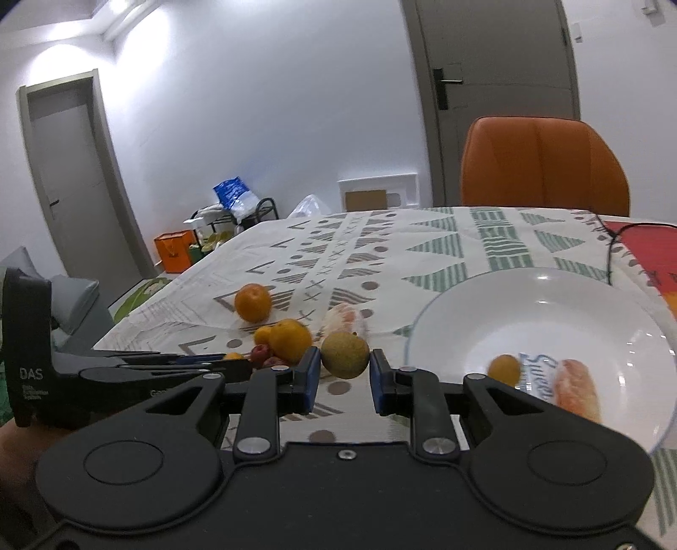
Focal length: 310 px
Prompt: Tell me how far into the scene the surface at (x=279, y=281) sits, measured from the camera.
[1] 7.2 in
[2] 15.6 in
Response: [2]

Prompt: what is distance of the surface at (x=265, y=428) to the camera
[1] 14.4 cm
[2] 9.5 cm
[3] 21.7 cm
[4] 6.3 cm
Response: [4]

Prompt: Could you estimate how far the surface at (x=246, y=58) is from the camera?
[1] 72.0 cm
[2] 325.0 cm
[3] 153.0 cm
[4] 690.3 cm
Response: [3]

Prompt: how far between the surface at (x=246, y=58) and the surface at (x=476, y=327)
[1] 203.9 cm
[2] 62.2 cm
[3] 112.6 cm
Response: [1]

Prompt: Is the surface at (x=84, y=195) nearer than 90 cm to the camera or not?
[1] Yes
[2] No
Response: [2]

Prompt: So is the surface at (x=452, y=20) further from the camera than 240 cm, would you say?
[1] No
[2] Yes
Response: [1]

